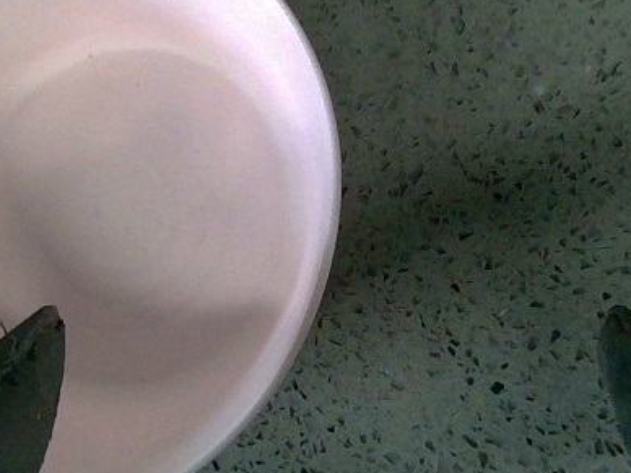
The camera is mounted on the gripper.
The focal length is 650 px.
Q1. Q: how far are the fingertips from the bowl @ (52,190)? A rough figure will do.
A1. Approximately 4 in.

